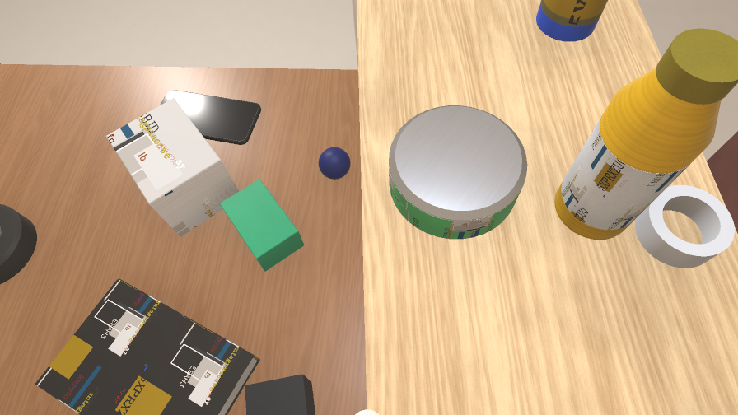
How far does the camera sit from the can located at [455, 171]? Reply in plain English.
From the lens, the can located at [455, 171] is about 28.7 cm away.
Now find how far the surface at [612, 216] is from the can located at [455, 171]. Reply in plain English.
The actual distance between the can located at [455, 171] and the surface at [612, 216] is close to 9.2 cm.
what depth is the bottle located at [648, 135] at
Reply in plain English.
The bottle located at [648, 135] is at a depth of 21.7 cm.
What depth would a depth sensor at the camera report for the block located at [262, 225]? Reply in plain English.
The block located at [262, 225] has a depth from the camera of 53.4 cm.
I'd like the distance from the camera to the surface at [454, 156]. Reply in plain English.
From where the picture was taken, the surface at [454, 156] is about 29.2 cm away.
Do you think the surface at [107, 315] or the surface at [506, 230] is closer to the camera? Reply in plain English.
Comparing the surface at [107, 315] with the surface at [506, 230], the nearer to the camera is the surface at [506, 230].
